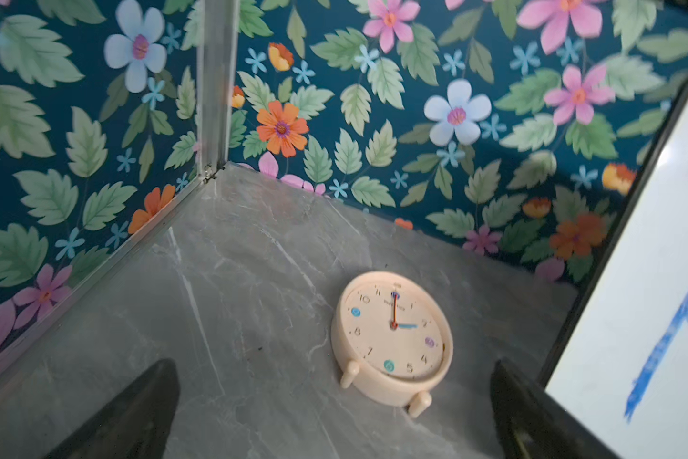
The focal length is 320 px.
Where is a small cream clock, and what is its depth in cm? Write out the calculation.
Location: (390, 326)
Opposite edges: (334, 316), (450, 364)
Size in pixels = √((450 - 334)² + (364 - 316)²) = 126 px
True size ≈ 11.9 cm
Depth = focal length × true size / size in pixels = 320 × 11.9 / 126 = 30.2 cm
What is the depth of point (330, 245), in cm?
44.6
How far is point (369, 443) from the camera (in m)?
0.273
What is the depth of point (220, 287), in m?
0.352
